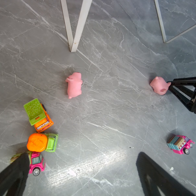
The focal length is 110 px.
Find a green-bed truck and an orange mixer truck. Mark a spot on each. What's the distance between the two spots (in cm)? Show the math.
Green-bed truck: pixel (39, 115), depth ≈ 18.0 cm
Orange mixer truck: pixel (41, 142), depth ≈ 17.4 cm
Gap in the image plane ≈ 4.0 cm
Depth gap = 18.0 − 17.4 = 0.6 cm
Straight-line distance = √(gap in the image plane² + depth gap²) = √(4.0² + 0.6²) = 4.0 cm
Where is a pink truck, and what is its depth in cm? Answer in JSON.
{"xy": [36, 163], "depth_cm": 17.7}
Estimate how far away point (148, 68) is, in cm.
29.5
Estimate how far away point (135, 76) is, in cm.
28.1
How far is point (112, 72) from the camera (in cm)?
26.4
